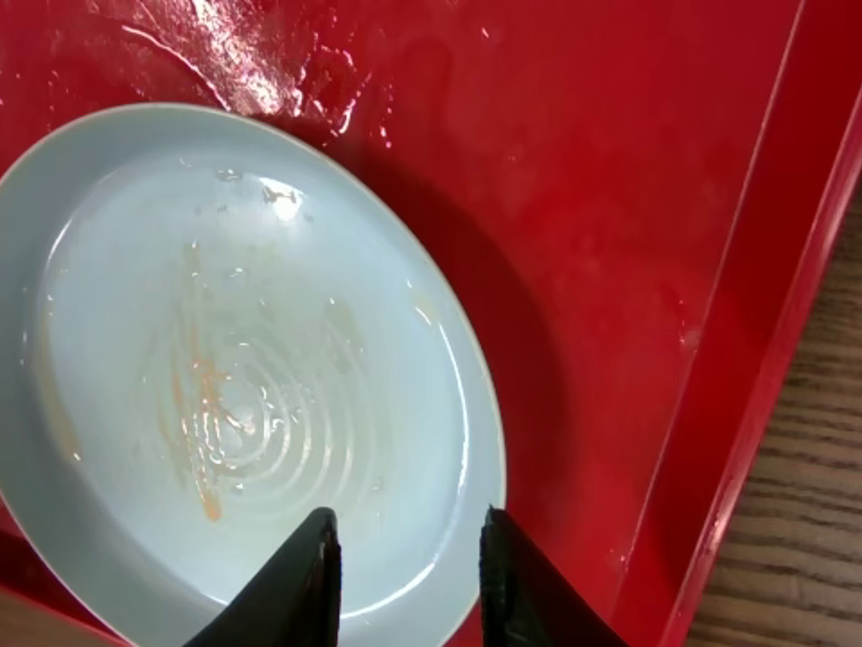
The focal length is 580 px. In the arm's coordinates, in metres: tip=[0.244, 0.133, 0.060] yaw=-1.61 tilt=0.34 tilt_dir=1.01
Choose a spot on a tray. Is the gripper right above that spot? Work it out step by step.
Tray: at (607, 146)
Going straight down, the gripper lands at: (480, 397)
Gap right in the picture ≈ 0.027 m
Gap up in the picture ≈ 0.063 m
Picture right, in the arm's axes = (cos(yaw), sin(yaw)) = (cos(-1.61), sin(-1.61)) = (-0.039, -0.999)
Picture up, in the arm's axes = (-sin(yaw), cos(yaw)) = (0.999, -0.039)
Move = gap right · picture right + gap up · picture up = 0.027 · (-0.039, -0.999) + 0.063 · (0.999, -0.039) = (0.062, -0.029) m
Target = tip + move = (0.244, 0.133) + (0.062, -0.029) = (0.306, 0.104) m
Length of the move = √(0.062² + (-0.029)²) = 0.068 m
Lined up (within 0.02 m)? 0.068 ≥ 0.02, so no
